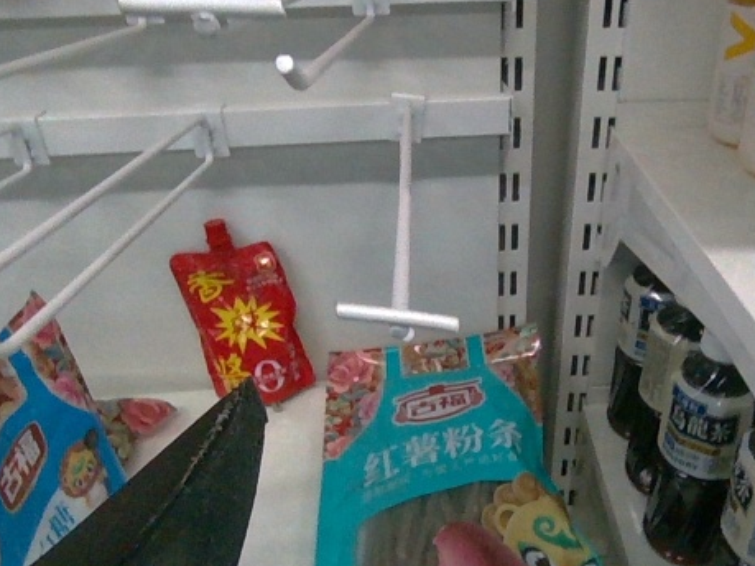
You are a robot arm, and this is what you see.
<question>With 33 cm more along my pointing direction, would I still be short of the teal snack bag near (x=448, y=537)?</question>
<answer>No</answer>
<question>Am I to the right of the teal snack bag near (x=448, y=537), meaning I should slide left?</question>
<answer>Yes</answer>
